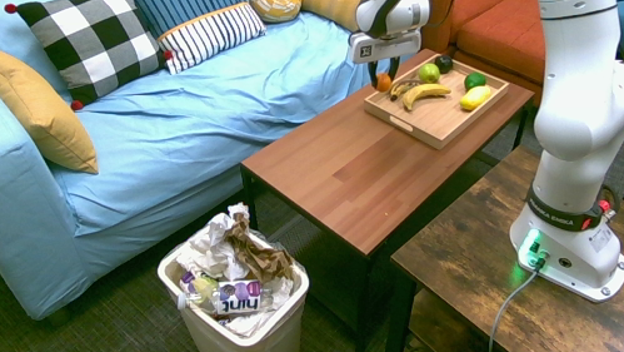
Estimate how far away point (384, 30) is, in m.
1.117
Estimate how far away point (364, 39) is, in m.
1.273
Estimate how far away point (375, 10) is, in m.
1.091
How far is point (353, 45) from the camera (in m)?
1.282
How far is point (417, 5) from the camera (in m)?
1.135
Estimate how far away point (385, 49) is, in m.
1.313
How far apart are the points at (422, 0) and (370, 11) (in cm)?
13.1
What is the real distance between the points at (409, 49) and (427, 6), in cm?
20.8
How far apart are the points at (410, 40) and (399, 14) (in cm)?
22.0
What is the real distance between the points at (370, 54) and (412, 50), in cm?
12.2
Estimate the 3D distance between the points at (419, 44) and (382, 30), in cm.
25.7
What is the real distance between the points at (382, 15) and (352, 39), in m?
0.205
